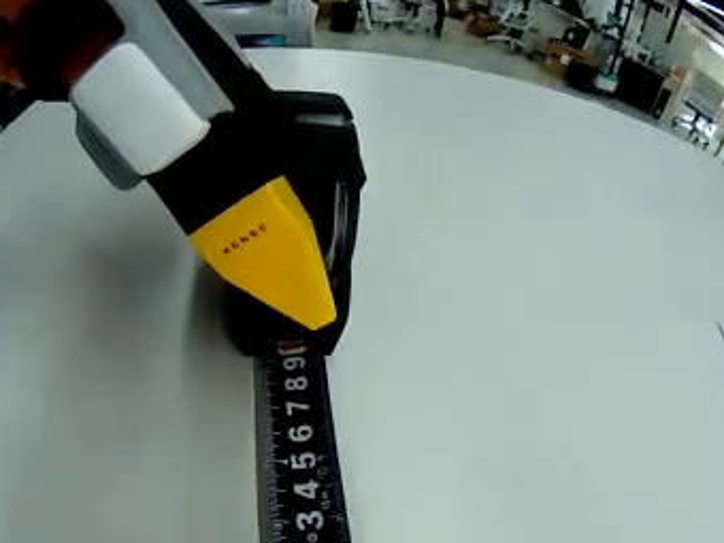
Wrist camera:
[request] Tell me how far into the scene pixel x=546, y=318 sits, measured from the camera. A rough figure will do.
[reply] 0.22 m
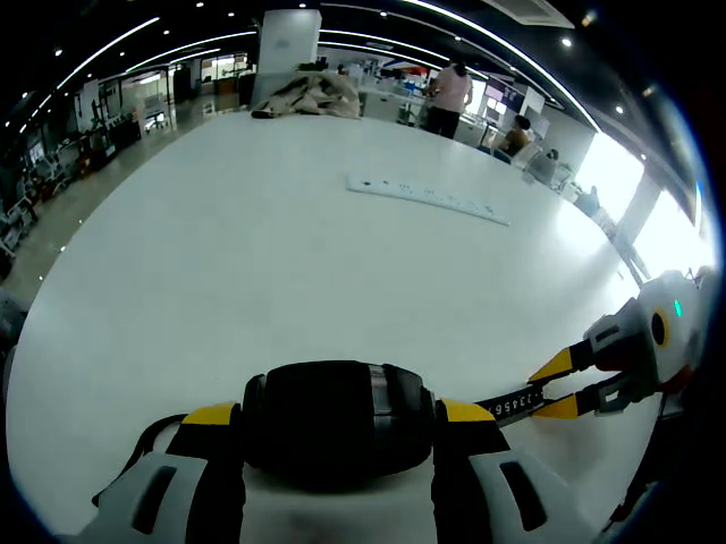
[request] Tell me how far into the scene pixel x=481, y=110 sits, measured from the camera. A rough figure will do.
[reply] 2.56 m
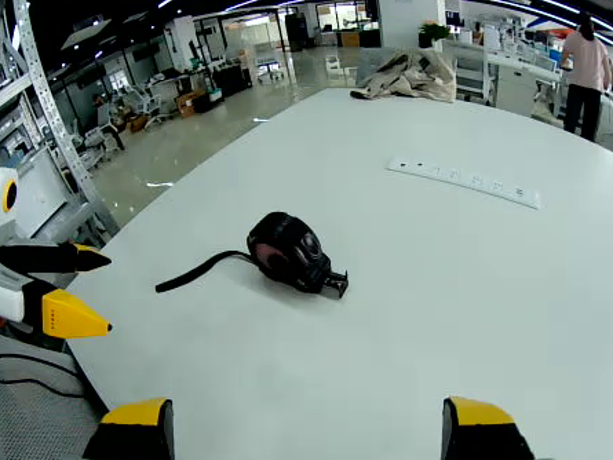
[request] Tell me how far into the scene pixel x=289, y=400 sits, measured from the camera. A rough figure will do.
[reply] 0.24 m
